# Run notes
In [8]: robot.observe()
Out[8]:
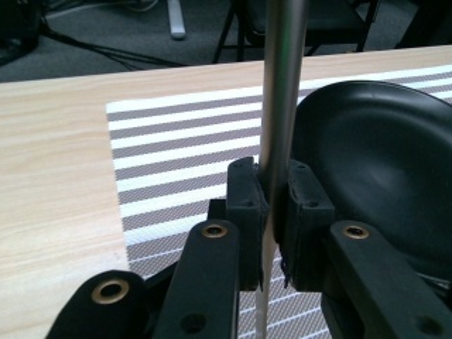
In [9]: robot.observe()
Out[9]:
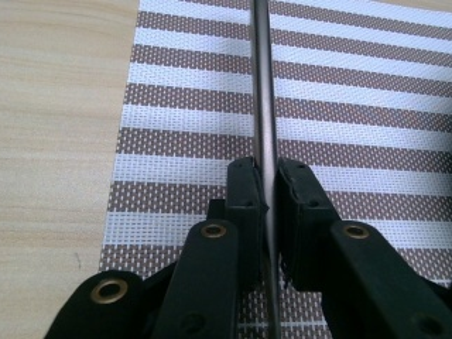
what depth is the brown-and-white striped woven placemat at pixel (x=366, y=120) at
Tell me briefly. It's about 5.5 inches away.
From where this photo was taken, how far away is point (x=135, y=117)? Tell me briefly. 5.0 inches, roughly.
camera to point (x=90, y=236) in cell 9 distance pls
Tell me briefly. Maybe 4.1 inches.
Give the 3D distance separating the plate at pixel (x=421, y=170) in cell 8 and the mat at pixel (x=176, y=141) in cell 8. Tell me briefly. Close to 8.7 inches.
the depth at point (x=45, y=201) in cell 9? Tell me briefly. I'd estimate 4.2 inches.
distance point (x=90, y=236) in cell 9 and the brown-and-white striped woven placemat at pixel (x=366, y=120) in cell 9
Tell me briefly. approx 4.9 inches
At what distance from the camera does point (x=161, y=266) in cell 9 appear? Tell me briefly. It's 4.0 inches away.
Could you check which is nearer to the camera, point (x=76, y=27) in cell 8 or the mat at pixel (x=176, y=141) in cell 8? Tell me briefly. The mat at pixel (x=176, y=141) in cell 8.
